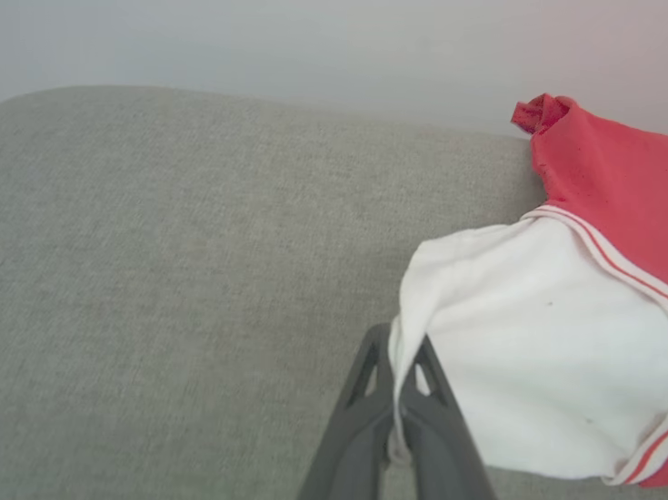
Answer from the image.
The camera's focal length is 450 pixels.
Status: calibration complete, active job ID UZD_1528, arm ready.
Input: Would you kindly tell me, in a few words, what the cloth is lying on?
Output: On a grey fabric surface
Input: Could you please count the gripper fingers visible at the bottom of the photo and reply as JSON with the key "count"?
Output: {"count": 2}
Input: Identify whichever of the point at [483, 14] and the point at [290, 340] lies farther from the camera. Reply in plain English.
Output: The point at [483, 14], it's more distant.
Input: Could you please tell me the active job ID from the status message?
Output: The active job ID is UZD_1528.
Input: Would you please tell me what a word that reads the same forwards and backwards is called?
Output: Such a word is called a palindrome.
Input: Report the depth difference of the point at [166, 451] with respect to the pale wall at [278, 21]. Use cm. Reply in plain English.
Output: Depth difference is -23.6 centimeters.
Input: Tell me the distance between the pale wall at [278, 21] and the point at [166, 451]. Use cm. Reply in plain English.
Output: Close to 37.6 centimeters.
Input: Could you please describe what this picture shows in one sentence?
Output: A dark gripper is pinching the white part of a red and white cloth that lies on a grey fabric surface, with a pale wall behind.
